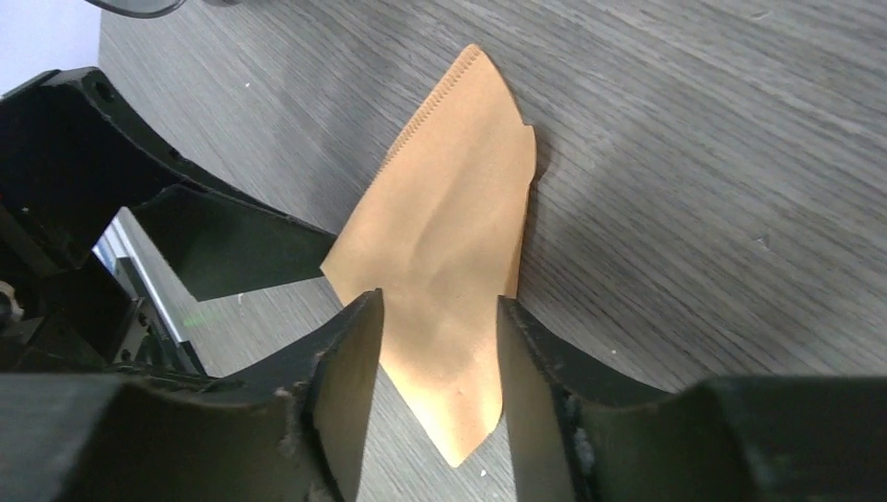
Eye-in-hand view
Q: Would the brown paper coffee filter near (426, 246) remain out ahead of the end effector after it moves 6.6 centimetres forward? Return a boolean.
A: False
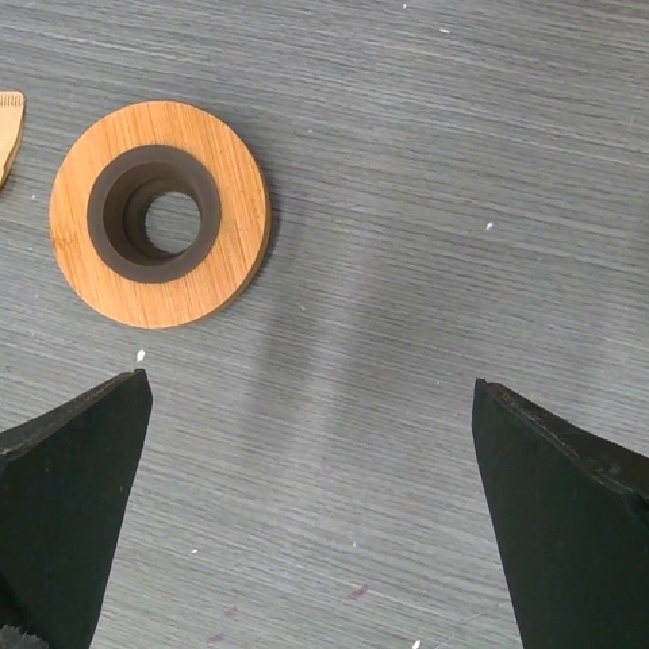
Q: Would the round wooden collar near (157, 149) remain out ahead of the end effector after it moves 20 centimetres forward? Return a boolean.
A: False
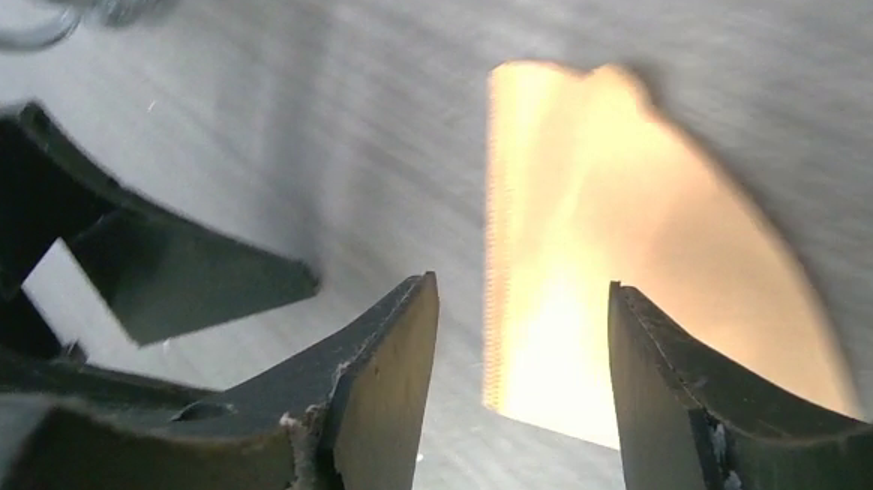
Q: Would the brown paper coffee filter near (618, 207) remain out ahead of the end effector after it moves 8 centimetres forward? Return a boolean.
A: False
